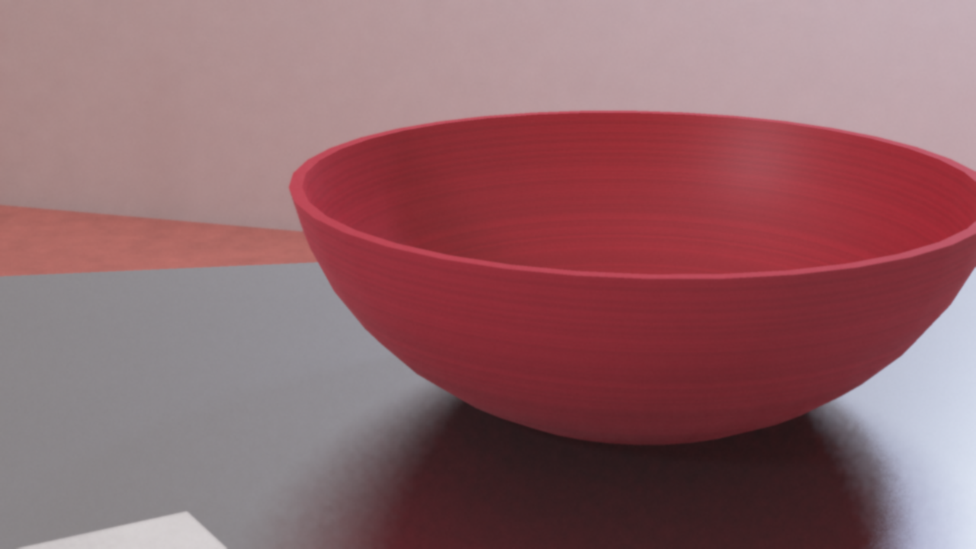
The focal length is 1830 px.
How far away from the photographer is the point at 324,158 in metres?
0.442

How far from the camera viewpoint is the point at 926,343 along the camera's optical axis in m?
0.472

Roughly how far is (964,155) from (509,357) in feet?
9.515

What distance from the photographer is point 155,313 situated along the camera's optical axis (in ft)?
1.618

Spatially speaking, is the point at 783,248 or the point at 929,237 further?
the point at 783,248

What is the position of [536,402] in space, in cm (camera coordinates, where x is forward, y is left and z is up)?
(37.8, -1.0, -2.6)

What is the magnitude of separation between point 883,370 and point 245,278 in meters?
0.184

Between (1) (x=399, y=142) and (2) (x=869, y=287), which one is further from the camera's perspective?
(1) (x=399, y=142)

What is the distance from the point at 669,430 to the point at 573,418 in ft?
0.067

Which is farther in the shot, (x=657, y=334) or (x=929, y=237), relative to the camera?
(x=929, y=237)

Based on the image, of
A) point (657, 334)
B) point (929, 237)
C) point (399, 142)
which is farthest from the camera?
point (399, 142)

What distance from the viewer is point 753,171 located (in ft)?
1.599

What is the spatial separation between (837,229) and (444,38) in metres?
2.930

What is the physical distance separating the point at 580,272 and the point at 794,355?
0.048m

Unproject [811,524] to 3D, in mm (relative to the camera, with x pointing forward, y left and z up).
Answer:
(363, -64, -49)

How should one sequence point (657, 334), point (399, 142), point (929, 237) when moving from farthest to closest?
point (399, 142), point (929, 237), point (657, 334)

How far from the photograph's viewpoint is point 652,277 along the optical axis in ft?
1.137

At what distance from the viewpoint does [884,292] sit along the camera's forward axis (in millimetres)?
362

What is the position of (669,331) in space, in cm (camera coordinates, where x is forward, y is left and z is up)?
(35.2, -3.5, -1.1)

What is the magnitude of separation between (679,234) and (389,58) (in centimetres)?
295.2

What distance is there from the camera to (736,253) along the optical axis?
48.2 cm

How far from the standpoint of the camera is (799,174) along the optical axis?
48.1cm

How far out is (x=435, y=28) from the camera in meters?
3.363
